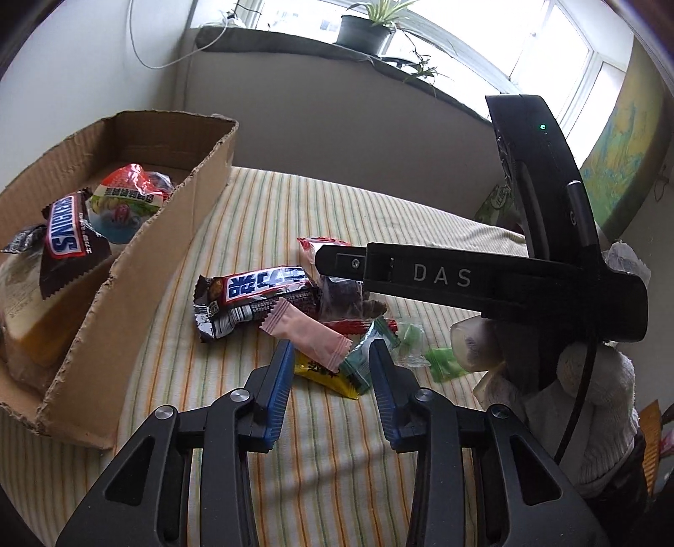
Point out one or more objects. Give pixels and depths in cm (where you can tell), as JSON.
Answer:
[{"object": "dark green mint wrapper", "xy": [364, 349]}, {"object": "striped cloth", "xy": [319, 210], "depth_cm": 24.5}, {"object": "pink sachet", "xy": [305, 332], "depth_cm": 13.8}, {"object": "red-topped round packet", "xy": [126, 197], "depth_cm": 9.4}, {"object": "potted plant", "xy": [371, 25]}, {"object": "cardboard box", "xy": [168, 235], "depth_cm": 11.8}]

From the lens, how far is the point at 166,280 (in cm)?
13.5

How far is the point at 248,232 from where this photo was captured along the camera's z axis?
194mm

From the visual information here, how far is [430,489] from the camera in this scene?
4.1 cm

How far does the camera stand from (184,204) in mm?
126

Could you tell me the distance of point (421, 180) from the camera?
765mm

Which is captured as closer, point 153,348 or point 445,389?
point 153,348

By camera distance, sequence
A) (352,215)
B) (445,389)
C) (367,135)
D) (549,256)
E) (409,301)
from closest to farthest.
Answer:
(549,256) → (445,389) → (409,301) → (352,215) → (367,135)

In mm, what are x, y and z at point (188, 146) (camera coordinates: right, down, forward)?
(-142, -133, 204)

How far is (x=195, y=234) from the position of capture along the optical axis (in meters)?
0.176

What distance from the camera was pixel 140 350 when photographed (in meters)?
0.110

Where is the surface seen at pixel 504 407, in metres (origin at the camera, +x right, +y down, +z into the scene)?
(0.058, 0.043, 0.066)

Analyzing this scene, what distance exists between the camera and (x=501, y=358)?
0.353 feet

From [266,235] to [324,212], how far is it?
0.234 ft

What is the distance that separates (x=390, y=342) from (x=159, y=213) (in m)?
0.152

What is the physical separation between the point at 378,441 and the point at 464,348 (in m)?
0.068

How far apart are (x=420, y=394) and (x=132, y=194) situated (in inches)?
6.10

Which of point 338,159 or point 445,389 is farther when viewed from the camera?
point 338,159
